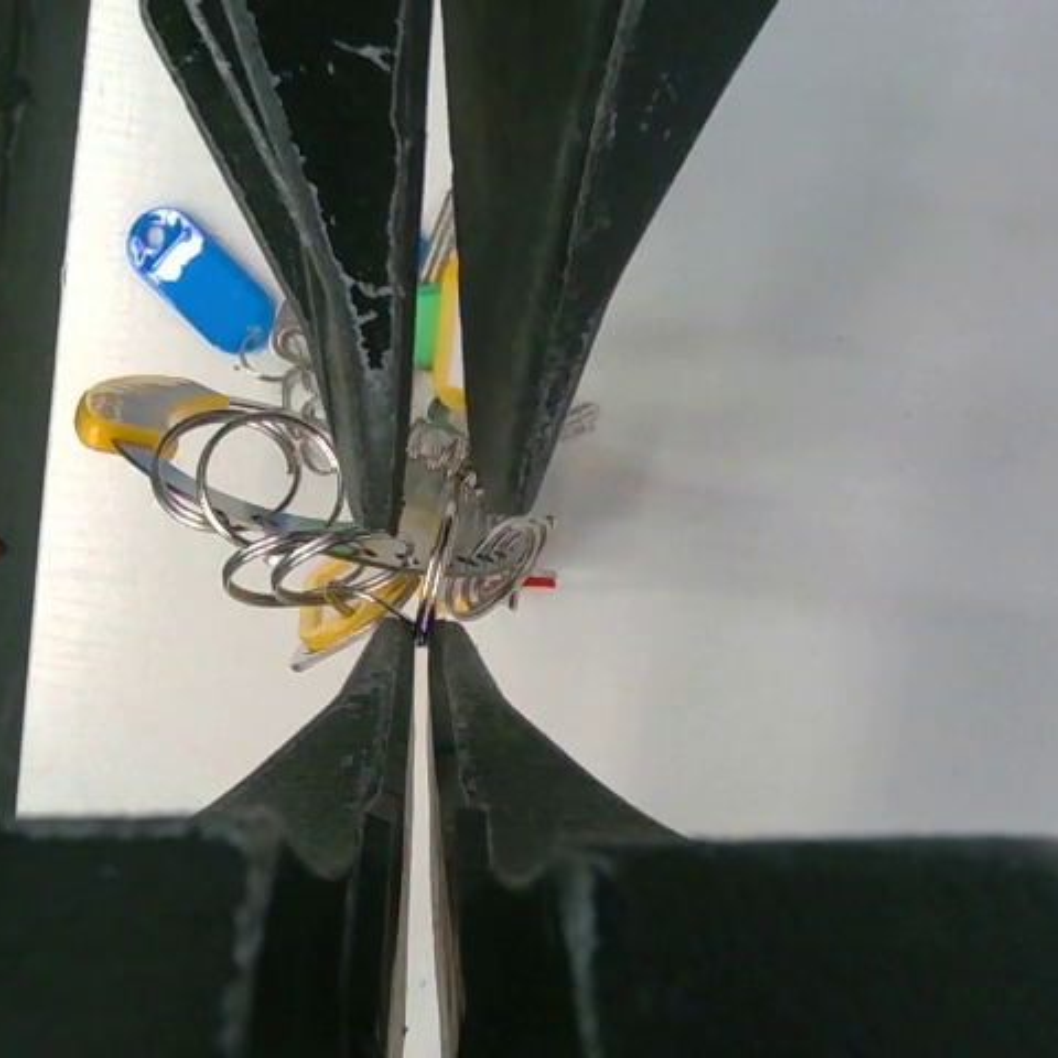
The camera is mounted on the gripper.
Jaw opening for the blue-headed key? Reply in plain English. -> About 0.9 inches, judging by the image.
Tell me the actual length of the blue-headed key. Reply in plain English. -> Approximately 2.0 inches.
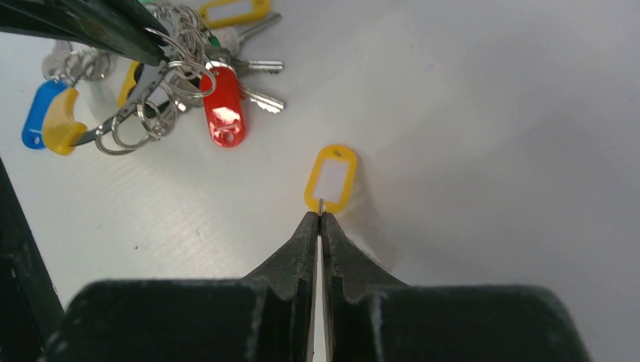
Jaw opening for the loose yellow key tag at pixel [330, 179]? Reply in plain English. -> About 0.9 inches, judging by the image.
